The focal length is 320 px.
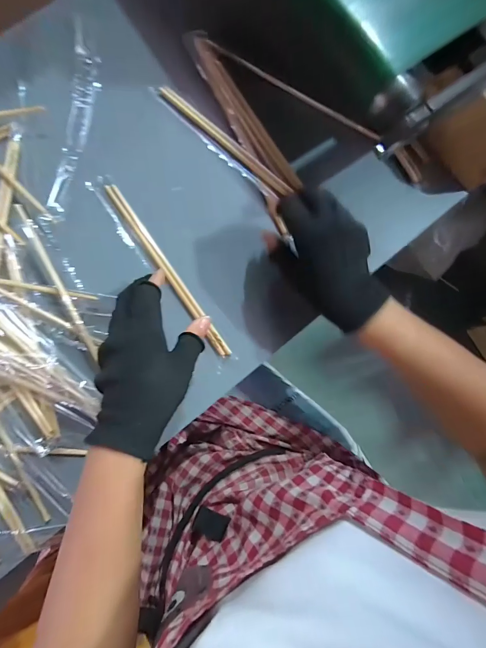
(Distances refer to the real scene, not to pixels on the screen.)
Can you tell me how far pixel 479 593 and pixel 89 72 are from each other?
1.888ft

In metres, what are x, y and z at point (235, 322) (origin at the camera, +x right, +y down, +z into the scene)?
(-0.009, -0.001, 0.377)

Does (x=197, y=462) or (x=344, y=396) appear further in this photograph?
(x=344, y=396)

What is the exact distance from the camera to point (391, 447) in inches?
35.15

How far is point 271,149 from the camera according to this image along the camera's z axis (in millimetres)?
381

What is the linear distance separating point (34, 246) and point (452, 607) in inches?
17.24

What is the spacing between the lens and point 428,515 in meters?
0.207

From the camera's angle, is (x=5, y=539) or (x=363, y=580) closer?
(x=363, y=580)

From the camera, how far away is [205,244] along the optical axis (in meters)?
0.386

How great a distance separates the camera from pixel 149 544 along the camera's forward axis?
40.7cm

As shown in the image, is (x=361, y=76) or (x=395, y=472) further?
(x=395, y=472)

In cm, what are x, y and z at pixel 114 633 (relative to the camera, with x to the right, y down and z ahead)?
(-10.0, 23.9, 24.6)

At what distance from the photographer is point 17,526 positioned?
1.092 ft

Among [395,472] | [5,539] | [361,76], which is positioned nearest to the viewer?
[361,76]

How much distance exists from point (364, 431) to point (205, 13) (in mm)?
973

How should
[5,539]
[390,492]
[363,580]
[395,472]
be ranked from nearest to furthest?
[363,580] → [390,492] → [5,539] → [395,472]

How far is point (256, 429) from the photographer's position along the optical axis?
1.418ft

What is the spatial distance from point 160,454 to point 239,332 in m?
0.240

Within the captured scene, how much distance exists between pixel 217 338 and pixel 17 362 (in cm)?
20.8

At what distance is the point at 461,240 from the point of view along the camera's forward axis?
2.462ft

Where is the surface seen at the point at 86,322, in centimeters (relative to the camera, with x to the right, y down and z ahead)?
(-17.2, -0.2, 35.0)

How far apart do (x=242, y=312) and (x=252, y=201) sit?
0.446 feet

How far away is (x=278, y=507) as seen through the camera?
28.4 centimetres
